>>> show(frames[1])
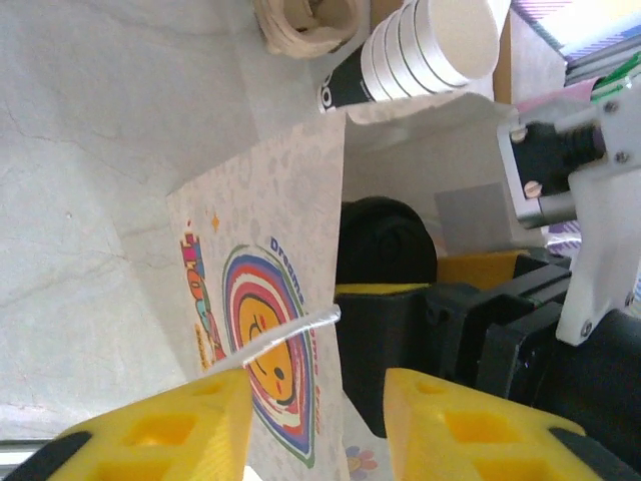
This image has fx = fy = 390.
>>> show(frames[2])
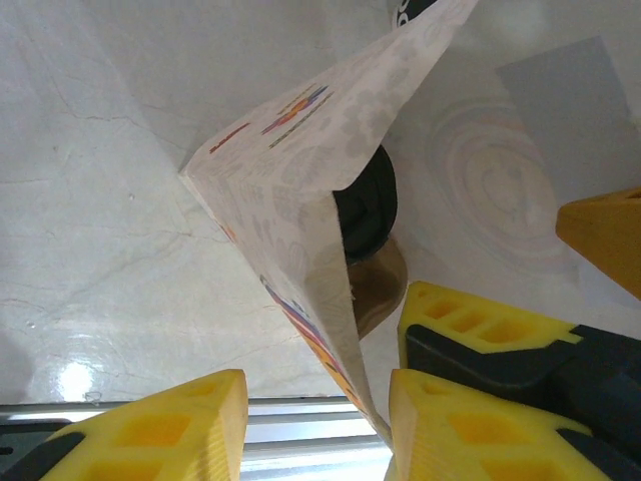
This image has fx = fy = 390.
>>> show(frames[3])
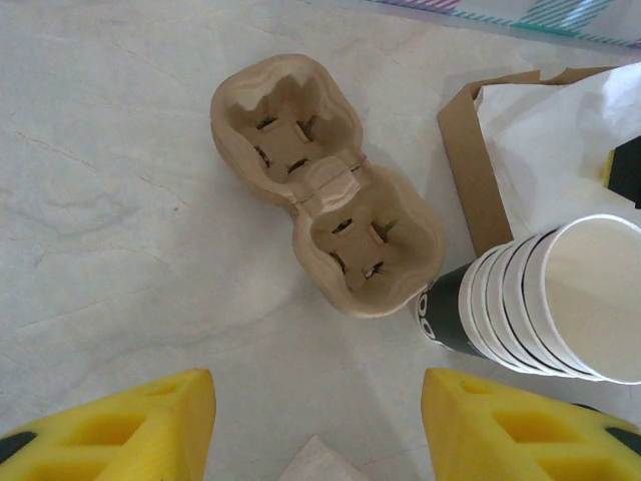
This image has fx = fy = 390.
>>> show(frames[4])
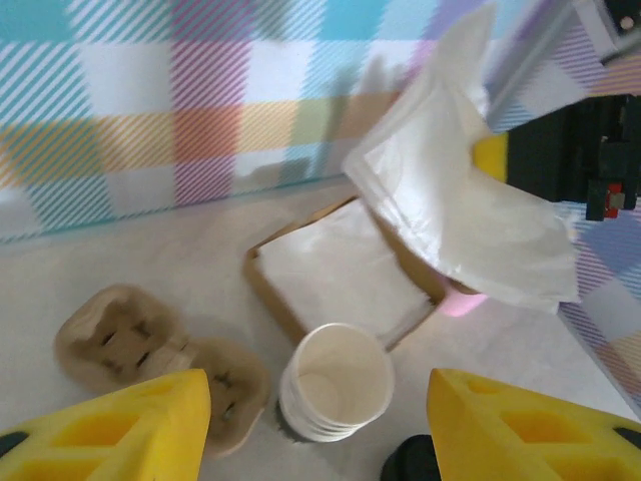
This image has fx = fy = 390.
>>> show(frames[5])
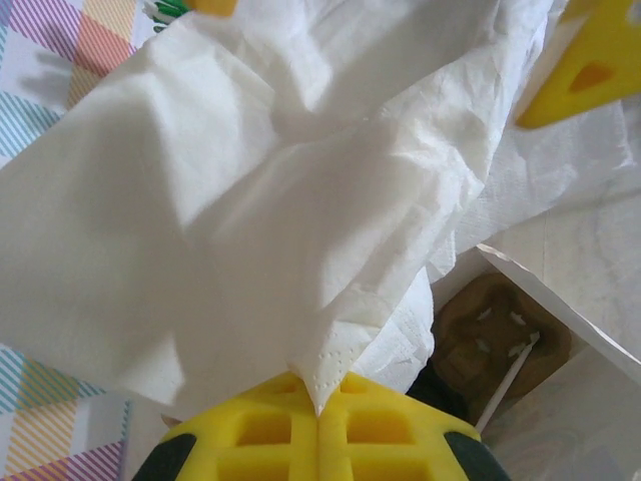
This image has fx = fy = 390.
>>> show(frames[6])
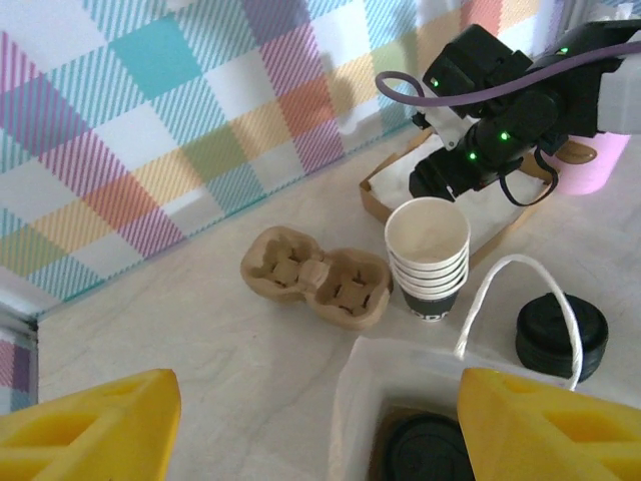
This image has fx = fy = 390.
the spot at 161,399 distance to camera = 8.4 centimetres
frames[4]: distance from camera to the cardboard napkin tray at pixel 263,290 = 52.5 centimetres
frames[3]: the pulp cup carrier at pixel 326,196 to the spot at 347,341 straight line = 13.4 centimetres
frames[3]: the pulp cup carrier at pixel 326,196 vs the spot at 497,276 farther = the pulp cup carrier at pixel 326,196
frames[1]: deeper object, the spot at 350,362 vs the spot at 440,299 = the spot at 350,362
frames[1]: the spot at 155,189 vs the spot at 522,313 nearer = the spot at 522,313
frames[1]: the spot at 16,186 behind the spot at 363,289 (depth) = 14.1 centimetres
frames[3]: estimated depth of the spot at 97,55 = 35.5 centimetres
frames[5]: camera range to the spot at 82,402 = 63.1 centimetres
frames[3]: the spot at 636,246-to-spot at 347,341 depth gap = 13.1 centimetres
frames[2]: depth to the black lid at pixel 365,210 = 23.0 centimetres
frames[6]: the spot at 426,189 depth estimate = 48.7 centimetres
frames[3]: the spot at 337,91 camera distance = 31.7 centimetres
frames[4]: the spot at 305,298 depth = 52.8 centimetres
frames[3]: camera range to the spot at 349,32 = 41.6 centimetres
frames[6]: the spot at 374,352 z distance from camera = 28.7 centimetres
